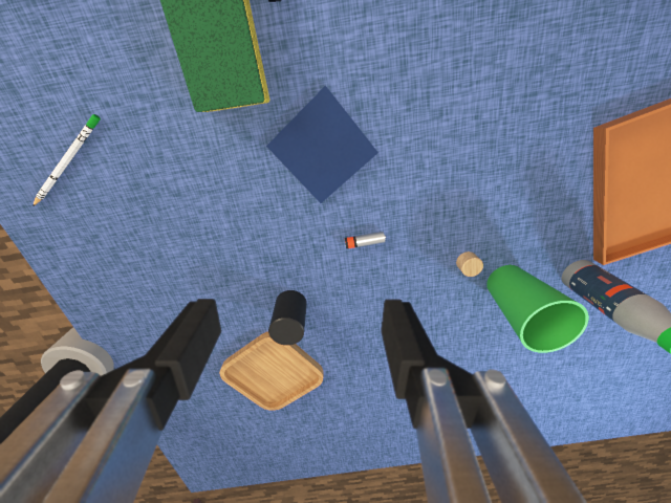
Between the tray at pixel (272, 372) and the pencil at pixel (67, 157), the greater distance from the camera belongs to the tray.
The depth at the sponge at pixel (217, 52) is 26 centimetres.
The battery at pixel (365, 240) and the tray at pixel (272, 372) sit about 28 centimetres from each other.
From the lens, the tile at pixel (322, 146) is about 33 centimetres away.
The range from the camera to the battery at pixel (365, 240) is 37 centimetres.
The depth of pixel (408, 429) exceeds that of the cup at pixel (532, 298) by 23 centimetres.
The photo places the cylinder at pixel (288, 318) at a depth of 36 centimetres.
